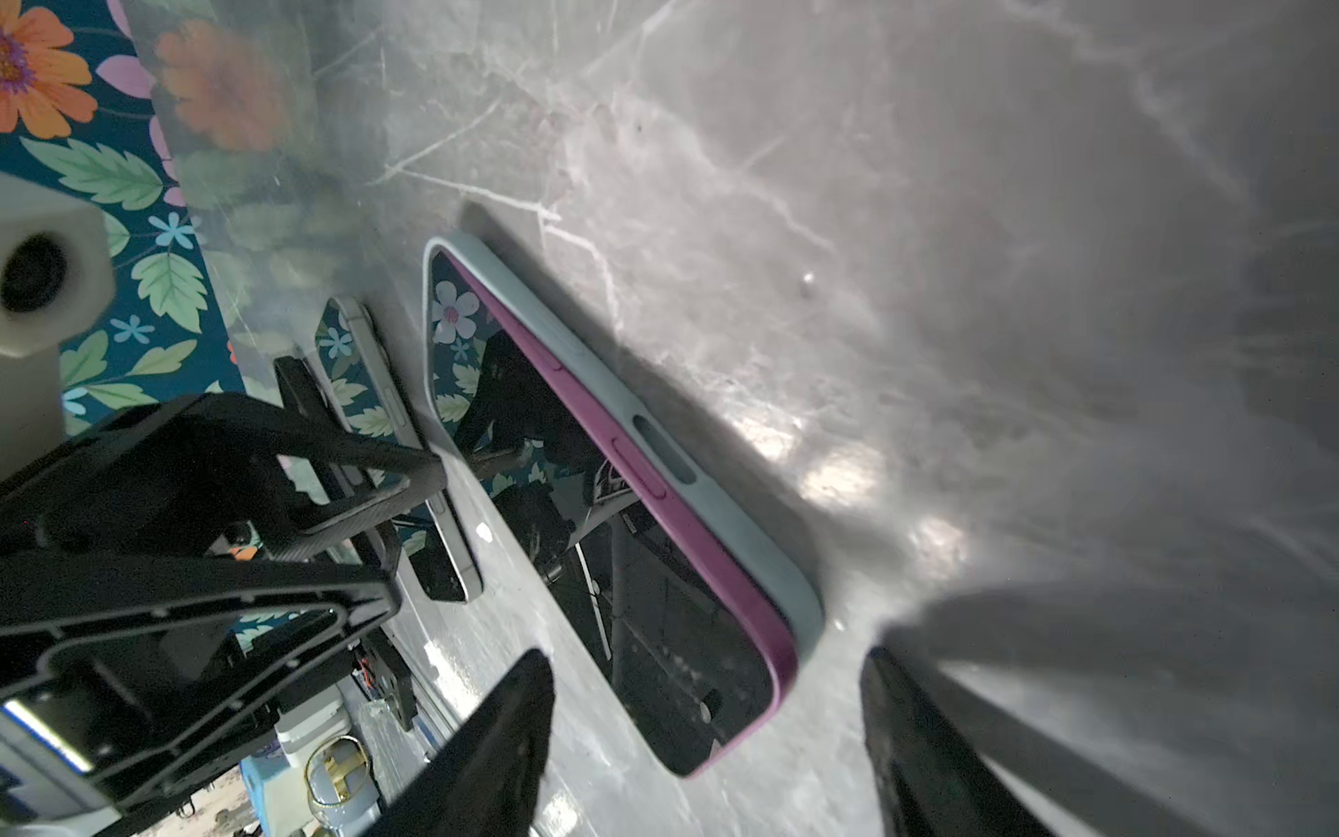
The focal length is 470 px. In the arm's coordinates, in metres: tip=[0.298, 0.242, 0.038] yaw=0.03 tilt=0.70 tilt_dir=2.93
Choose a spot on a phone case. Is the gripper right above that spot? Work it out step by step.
Phone case: pixel (750, 562)
Going straight down, the gripper lands at: (727, 637)
Error right in the picture ≈ 0.001 m
Error up in the picture ≈ 0.015 m
Picture right, in the arm's axes = (cos(yaw), sin(yaw)) = (cos(0.03), sin(0.03)) = (1.000, 0.030)
Picture up, in the arm's axes = (-sin(yaw), cos(yaw)) = (-0.030, 1.000)
Move = error right × picture right + error up × picture up = 0.001 × (1.000, 0.030) + 0.015 × (-0.030, 1.000) = (0.001, 0.015) m
New position = tip + move = (0.298, 0.242) + (0.001, 0.015) = (0.299, 0.257) m
Distance to move = √(0.001² + 0.015²) = 0.015 m
Lined up (within 0.02 m)? 0.015 < 0.02, so yes
